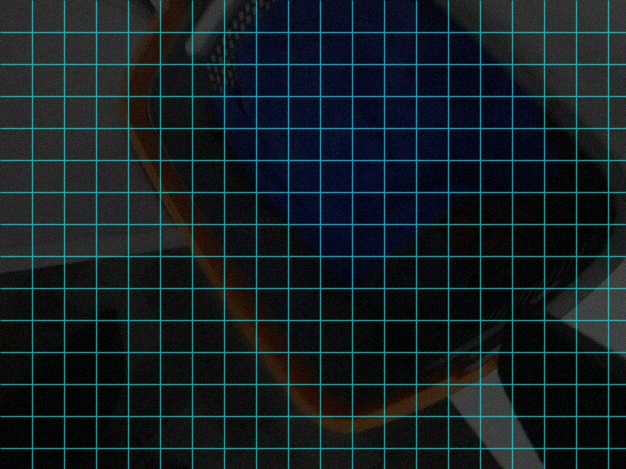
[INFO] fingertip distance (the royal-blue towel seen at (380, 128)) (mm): 308
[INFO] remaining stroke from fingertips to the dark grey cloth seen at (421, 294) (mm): 245
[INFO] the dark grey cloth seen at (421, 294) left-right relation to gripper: right
